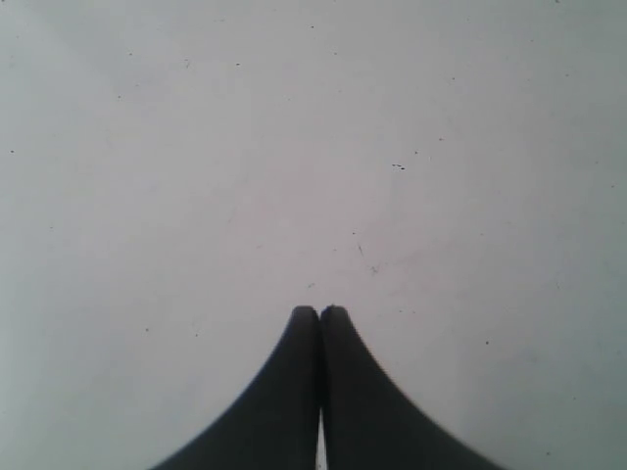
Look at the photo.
[request] How much distance separates the camera from the point at (590, 373)? Report lengths in centimetres. Leave out the unit.
[reply] 21.5
[request] Depth of the point at (120, 447) from the viewer? Report lengths in centimetres. Leave out the unit.
[reply] 23.8
[request] Does the point at (317, 139) appear deeper in the image than the point at (606, 206)?
[reply] yes
[request] quick q: the point at (615, 23) farther from cam than the point at (403, 289)?
[reply] yes
[request] how far the point at (163, 149) from the point at (120, 447)
Report lengths in centimetres. Leave out the unit.
[reply] 22.2
